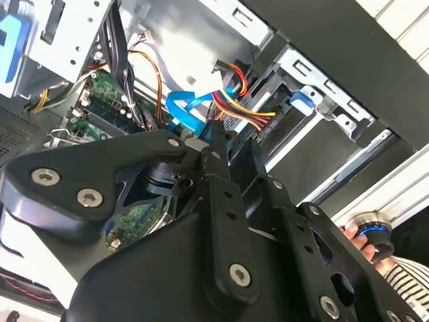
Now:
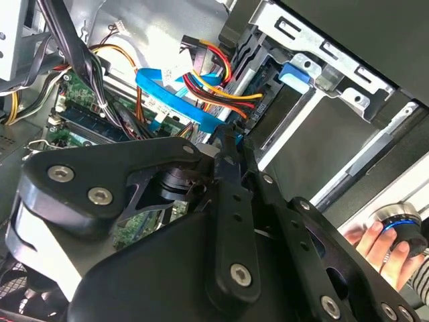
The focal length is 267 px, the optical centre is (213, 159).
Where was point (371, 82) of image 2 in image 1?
[358, 113]
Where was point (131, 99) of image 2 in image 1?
[152, 101]
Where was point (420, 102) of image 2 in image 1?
[392, 130]
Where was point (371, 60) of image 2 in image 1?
[359, 97]
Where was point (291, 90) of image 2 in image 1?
[298, 111]
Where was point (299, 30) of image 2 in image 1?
[310, 70]
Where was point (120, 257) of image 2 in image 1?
on the gripper
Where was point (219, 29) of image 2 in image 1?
[234, 47]
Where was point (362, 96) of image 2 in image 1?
[351, 121]
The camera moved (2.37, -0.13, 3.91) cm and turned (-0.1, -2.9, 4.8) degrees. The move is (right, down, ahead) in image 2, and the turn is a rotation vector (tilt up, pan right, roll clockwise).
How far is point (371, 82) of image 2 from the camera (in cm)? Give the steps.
In image 1: (358, 113)
Lens distortion: small
Without the rotation = (358, 113) rotated by (0.1, 2.9, -4.8) degrees = (371, 98)
Disparity in y = 98 - 82 = 16 px
Pixels from centre = 98 - 159 = -61 px
Depth = (focal length * move down - pixels from centre * move ahead) / disparity = (267 * (-0.13) - (-61) * 3.91) / 16 = (-34.71 - (-238.51)) / 16 = 203.8 / 16 = 12.7 cm
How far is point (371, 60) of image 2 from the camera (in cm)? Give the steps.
In image 1: (359, 97)
Lens distortion: small
Without the rotation = (359, 97) rotated by (0.1, 2.9, -4.8) degrees = (371, 82)
Disparity in y = 82 - 60 = 22 px
Pixels from centre = 82 - 159 = -77 px
Depth = (focal length * move down - pixels from centre * move ahead) / disparity = (267 * (-0.13) - (-77) * 3.91) / 22 = (-34.71 - (-301.07)) / 22 = 266.36 / 22 = 12.1 cm
